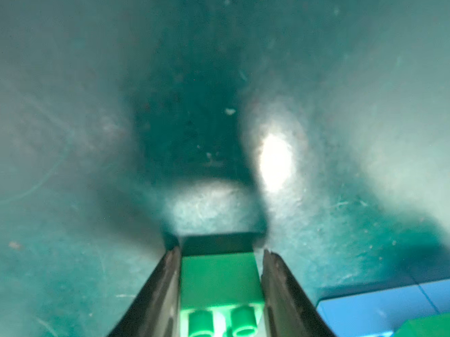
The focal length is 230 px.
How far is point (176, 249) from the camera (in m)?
0.090
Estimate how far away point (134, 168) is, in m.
0.068
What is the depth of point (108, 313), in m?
0.111
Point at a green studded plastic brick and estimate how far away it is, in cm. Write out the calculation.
Location: (223, 302)
Endpoints: (180, 299), (263, 299)
Size in the image = 263 - 180 = 83 px
True size ~ 2.9 cm
Depth = focal length * true size / size in the image = 230 * 2.9 / 83 = 8.0 cm
